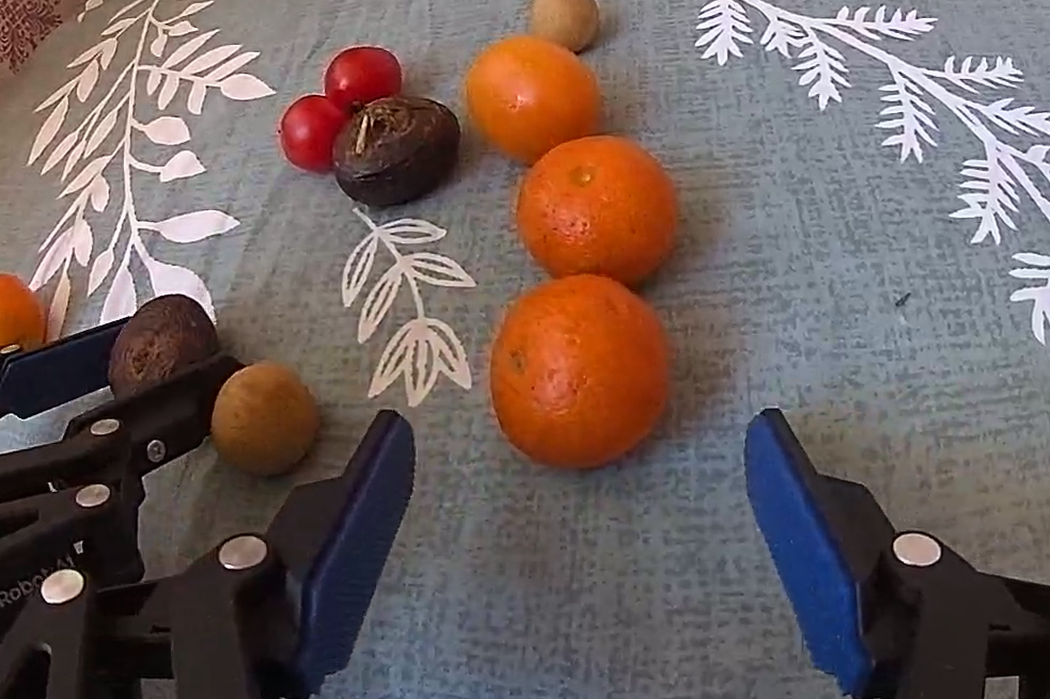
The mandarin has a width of 3.6 centimetres.
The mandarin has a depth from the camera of 11.8 centimetres.
